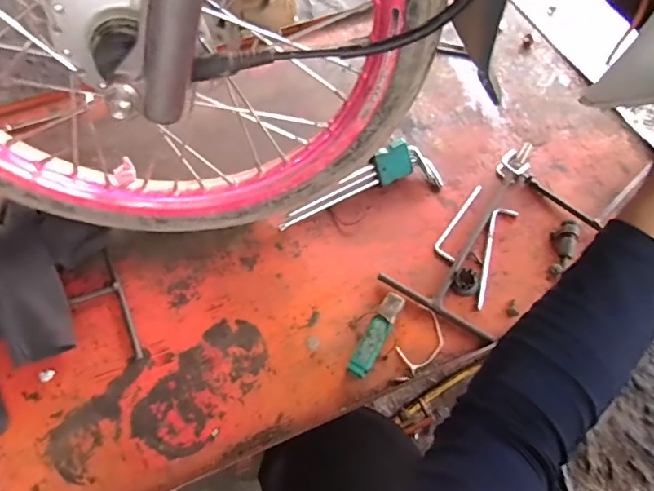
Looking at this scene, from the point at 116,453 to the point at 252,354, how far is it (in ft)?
0.554

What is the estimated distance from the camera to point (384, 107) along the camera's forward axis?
47.3 cm

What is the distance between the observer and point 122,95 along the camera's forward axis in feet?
1.170

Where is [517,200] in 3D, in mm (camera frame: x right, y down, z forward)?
(256, -61, 645)

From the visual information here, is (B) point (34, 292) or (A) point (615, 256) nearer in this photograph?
(A) point (615, 256)

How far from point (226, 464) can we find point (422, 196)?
40.4cm

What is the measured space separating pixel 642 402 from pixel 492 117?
0.637 m

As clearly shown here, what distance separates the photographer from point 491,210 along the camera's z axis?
647 mm

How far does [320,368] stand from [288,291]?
0.101m

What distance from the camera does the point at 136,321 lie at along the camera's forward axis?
56.0 cm

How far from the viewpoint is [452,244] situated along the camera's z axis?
612 mm

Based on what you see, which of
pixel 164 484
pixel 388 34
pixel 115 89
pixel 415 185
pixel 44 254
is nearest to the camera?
pixel 115 89

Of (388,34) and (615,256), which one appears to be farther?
(388,34)

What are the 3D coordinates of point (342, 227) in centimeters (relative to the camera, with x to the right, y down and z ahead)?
(2.0, -2.3, 62.3)

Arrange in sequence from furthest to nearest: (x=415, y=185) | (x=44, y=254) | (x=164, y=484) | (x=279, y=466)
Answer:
1. (x=415, y=185)
2. (x=279, y=466)
3. (x=44, y=254)
4. (x=164, y=484)

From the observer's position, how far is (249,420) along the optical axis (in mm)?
511

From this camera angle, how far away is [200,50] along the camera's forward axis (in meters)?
0.409

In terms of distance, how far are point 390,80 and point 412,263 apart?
23.3 centimetres

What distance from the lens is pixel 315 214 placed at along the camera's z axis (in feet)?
2.076

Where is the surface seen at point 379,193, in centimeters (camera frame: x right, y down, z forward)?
(7.2, -7.0, 65.3)

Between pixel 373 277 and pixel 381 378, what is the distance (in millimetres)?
121

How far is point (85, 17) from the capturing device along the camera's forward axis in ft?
1.231

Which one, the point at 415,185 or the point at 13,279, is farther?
the point at 415,185
